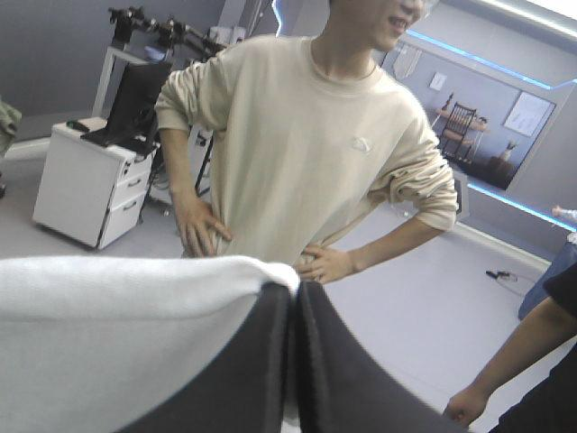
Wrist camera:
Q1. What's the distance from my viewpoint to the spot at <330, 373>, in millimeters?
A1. Roughly 76 millimeters.

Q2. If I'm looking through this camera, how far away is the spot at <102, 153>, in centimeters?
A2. The spot at <102, 153> sits about 228.1 centimeters away.

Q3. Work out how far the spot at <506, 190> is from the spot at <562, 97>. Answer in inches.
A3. Just about 38.2 inches.

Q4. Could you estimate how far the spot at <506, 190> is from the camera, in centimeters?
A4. About 440.6 centimeters from the camera.

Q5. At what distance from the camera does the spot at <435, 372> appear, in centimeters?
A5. Maybe 257.3 centimeters.

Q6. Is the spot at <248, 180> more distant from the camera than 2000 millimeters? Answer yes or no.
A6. No.

